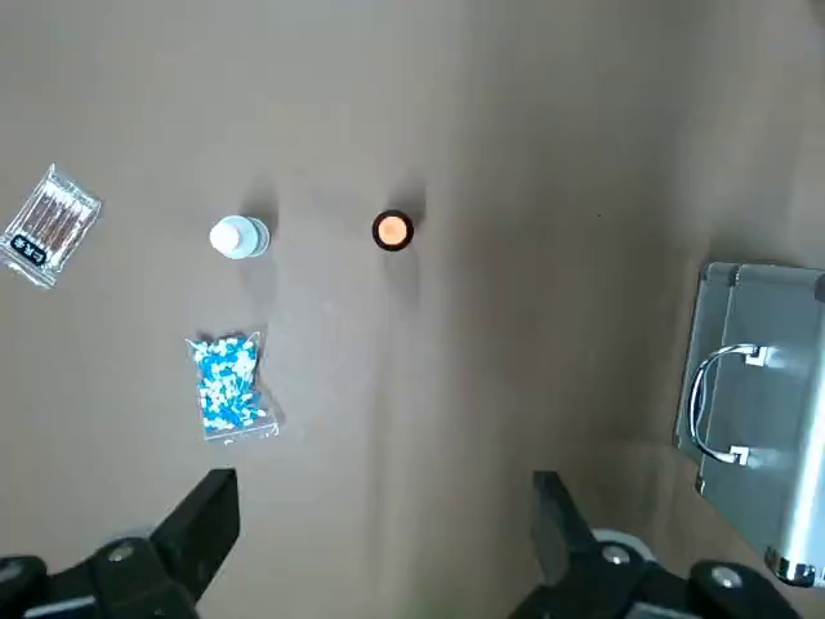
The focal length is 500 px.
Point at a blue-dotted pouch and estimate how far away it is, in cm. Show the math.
Location: (236, 412)
Edges: (198, 393), (256, 383)
Size in the image = √((256 − 198)² + (393 − 383)²) = 59 px
True size ≈ 7.2 cm
Distance = focal length × true size ÷ size in the image = 500 × 7.2 ÷ 59 = 61.0 cm
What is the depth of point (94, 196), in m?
0.579
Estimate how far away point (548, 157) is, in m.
0.596
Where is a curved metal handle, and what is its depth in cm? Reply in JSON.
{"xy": [737, 457], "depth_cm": 45.8}
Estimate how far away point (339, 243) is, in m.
0.601
